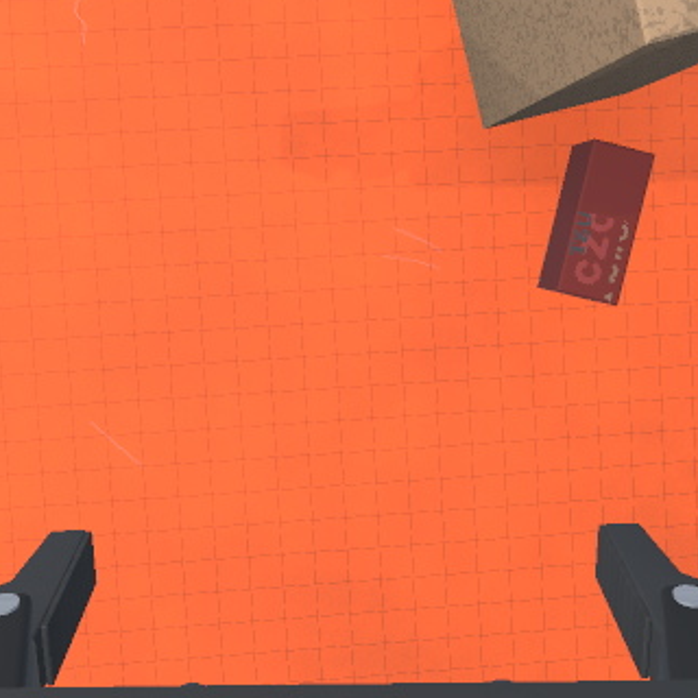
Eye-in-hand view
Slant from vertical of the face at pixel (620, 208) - 90 degrees
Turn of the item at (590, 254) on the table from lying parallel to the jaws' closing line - 76 degrees
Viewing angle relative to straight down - 8 degrees
